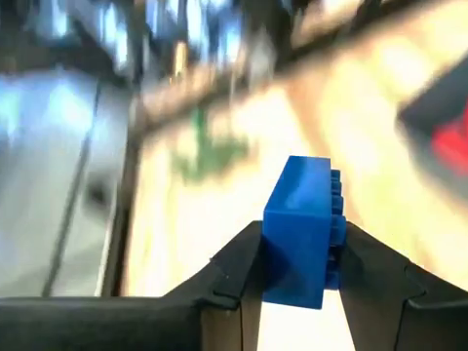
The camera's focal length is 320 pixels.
(1) From the camera, how far is the blue block? I need it in cm.
Solution: About 9.0 cm
(2) The blue block less wide than 5.4 cm?
Solution: Yep
